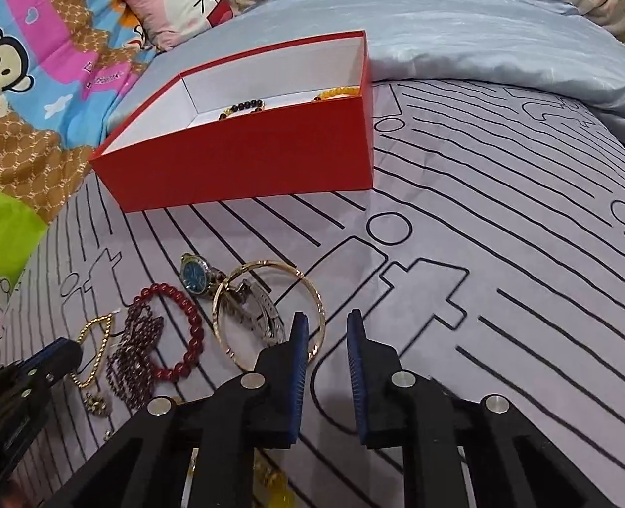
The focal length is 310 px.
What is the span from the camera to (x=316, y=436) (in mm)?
115

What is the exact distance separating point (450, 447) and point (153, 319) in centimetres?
16.7

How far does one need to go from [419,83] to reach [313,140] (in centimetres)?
19.7

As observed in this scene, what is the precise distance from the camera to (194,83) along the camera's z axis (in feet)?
1.047

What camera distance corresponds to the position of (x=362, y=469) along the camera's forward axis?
10.2 centimetres

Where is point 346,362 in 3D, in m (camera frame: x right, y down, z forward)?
(0.015, 0.049, 0.133)

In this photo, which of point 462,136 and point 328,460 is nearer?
point 328,460

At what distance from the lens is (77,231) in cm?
26.1

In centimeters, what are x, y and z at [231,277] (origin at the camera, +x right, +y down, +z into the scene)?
(-4.4, 1.3, 16.2)

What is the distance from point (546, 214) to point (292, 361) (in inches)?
6.75

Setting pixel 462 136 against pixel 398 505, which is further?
pixel 462 136

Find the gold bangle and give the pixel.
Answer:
(273, 310)

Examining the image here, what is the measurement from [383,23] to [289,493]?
56.2 centimetres

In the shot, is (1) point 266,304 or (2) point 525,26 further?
(2) point 525,26

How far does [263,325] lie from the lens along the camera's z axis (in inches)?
5.68

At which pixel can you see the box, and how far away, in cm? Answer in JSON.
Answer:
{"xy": [248, 161], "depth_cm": 18.9}

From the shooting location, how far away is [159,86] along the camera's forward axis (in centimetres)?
39.7

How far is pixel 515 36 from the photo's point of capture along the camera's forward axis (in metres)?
0.300

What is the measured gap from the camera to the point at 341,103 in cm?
14.9

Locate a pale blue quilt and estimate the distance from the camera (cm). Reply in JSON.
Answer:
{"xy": [500, 42], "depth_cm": 27.7}
